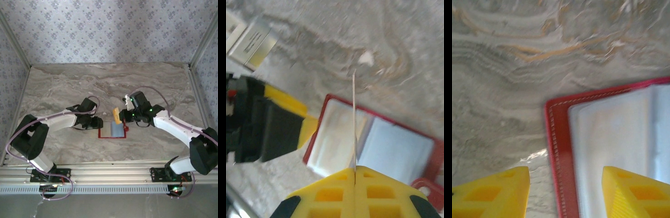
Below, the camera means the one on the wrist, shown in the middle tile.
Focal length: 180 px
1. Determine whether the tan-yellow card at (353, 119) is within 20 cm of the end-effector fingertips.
yes
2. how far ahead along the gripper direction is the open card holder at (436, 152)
approx. 7.0 cm
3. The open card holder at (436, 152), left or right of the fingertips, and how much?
8.2 cm right
